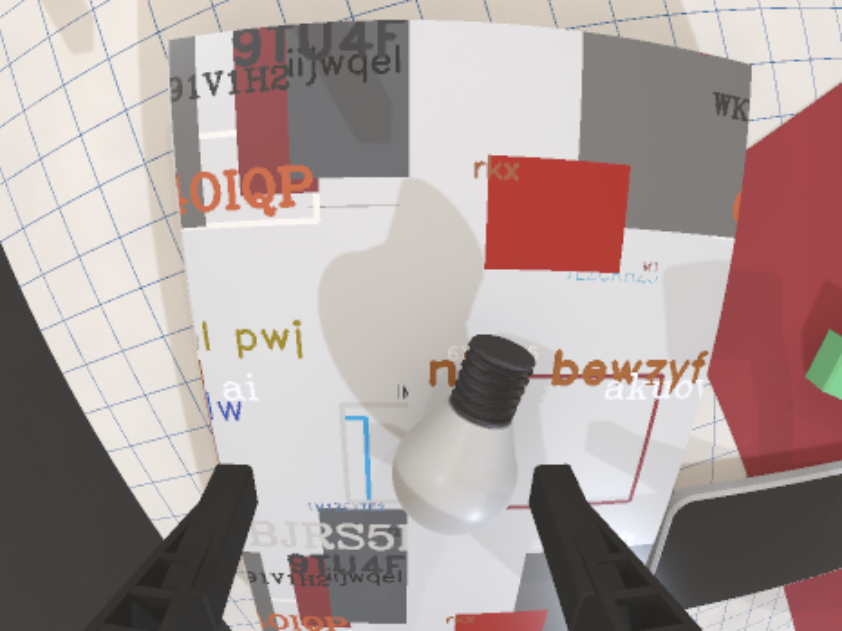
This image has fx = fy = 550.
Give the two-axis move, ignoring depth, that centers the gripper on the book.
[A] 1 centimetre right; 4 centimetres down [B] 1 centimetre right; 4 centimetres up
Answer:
B
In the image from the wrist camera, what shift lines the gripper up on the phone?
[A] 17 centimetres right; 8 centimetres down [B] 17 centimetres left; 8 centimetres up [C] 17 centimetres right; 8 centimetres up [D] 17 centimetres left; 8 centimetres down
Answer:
A
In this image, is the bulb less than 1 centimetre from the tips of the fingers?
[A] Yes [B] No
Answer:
B
